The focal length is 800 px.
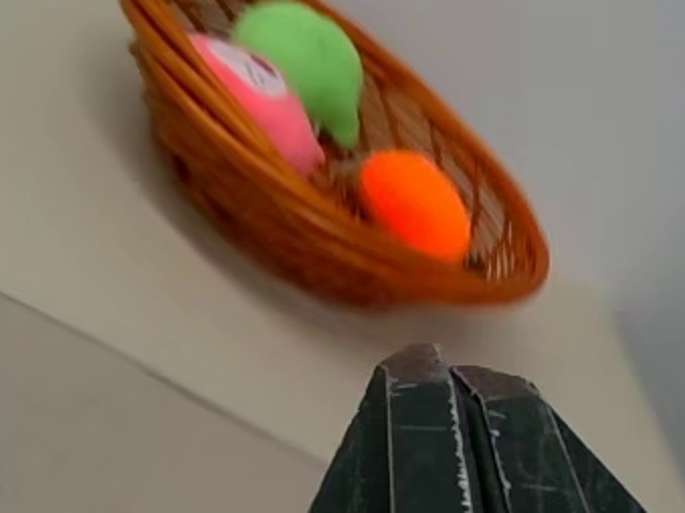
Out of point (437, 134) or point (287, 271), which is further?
point (437, 134)

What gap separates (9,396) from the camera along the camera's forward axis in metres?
0.242

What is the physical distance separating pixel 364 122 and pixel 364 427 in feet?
1.512

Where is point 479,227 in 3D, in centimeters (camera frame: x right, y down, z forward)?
(8.5, -1.8, 48.5)

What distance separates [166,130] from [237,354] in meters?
0.100

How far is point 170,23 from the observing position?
32.9 centimetres

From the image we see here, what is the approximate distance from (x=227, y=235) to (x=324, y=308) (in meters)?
0.064

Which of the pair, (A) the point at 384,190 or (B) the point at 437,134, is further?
(B) the point at 437,134

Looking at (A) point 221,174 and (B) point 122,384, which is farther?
(A) point 221,174

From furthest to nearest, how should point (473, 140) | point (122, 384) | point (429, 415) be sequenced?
1. point (473, 140)
2. point (122, 384)
3. point (429, 415)

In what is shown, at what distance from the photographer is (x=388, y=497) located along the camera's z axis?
0.209ft

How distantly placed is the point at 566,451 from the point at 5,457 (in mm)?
198

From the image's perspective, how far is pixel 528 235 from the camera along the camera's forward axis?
1.488 ft

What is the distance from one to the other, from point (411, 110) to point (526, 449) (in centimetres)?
47.3

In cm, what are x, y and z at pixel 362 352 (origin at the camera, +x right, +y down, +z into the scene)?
(1.1, 4.8, 39.3)

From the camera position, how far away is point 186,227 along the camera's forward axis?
14.45 inches

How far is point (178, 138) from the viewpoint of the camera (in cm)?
34.2

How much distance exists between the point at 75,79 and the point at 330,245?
0.171 m

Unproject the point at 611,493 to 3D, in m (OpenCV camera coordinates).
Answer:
(0.023, 0.020, 0.066)

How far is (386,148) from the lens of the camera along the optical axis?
52.2cm

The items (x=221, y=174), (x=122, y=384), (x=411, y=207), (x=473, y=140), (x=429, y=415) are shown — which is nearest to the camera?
(x=429, y=415)

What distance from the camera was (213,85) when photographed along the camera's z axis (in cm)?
31.9

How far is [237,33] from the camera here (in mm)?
443
